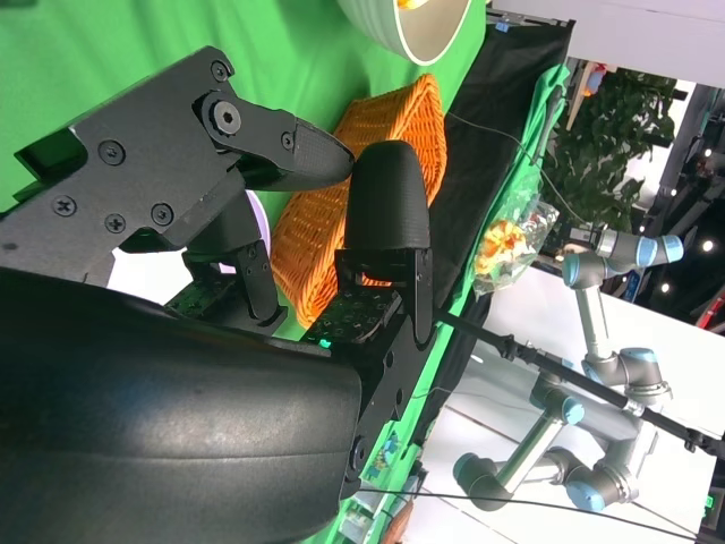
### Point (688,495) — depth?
1.48 meters.

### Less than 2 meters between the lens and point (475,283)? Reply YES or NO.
YES.

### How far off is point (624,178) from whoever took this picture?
3.34 meters.

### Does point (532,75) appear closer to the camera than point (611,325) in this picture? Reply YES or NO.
YES.

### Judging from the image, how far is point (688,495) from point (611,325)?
0.61 meters.

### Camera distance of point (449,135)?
1.04 meters.

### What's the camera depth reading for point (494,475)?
1.28 meters.

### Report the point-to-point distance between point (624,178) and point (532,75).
2.81 meters.

